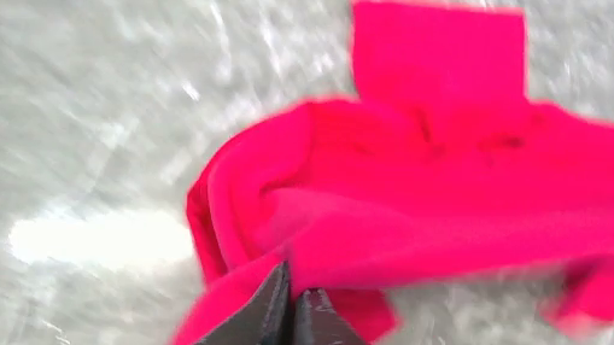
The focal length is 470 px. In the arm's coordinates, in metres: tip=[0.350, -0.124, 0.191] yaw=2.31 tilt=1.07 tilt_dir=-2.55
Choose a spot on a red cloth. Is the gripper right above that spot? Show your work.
Red cloth: pixel (439, 176)
Going straight down, the gripper lands at: (239, 291)
Error right in the picture ≈ 0.143 m
Error up in the picture ≈ 0.087 m
Picture right, in the arm's axes = (cos(yaw), sin(yaw)) = (cos(2.31), sin(2.31)) = (-0.674, 0.739)
Picture up, in the arm's axes = (-sin(yaw), cos(yaw)) = (-0.739, -0.674)
Move = error right · picture right + error up · picture up = 0.143 · (-0.674, 0.739) + 0.087 · (-0.739, -0.674) = (-0.161, 0.047) m
Target = tip + move = (0.350, -0.124) + (-0.161, 0.047) = (0.189, -0.077) m
Length of the move = √((-0.161)² + 0.047²) = 0.168 m
Lined up (within 0.02 m)? 0.168 ≥ 0.02, so no
